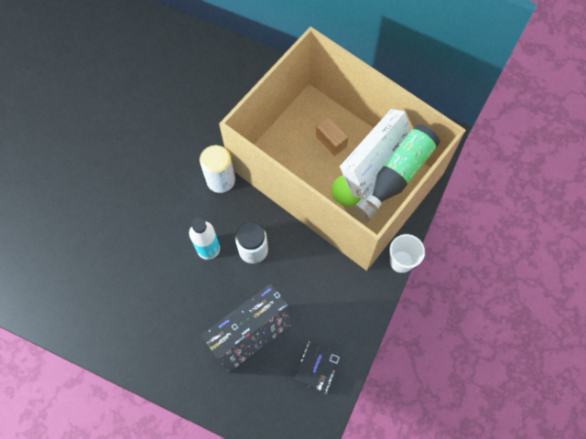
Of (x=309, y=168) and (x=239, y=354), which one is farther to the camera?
(x=309, y=168)

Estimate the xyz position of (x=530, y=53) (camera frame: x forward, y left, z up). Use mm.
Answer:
(2527, -898, 628)

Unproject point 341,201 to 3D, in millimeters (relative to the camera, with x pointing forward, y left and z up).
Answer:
(1417, -104, 38)

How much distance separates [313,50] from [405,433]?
1223 mm

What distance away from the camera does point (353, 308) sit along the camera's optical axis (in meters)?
1.454

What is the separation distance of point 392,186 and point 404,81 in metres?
0.487

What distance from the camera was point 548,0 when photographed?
260.8cm

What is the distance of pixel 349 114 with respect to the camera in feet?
5.289

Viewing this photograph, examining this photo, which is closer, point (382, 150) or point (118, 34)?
point (382, 150)

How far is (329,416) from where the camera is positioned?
1378mm

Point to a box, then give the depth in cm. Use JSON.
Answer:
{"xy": [374, 153], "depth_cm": 136.1}

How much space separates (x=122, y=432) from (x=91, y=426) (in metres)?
0.100

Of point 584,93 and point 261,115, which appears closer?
point 261,115

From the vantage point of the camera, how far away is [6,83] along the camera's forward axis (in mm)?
1651

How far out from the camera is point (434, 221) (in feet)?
7.547

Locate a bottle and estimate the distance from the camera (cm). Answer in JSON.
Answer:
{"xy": [404, 165], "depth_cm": 134.6}

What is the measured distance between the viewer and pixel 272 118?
157.8 cm

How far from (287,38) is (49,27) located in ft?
1.999

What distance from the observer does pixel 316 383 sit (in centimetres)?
137.4
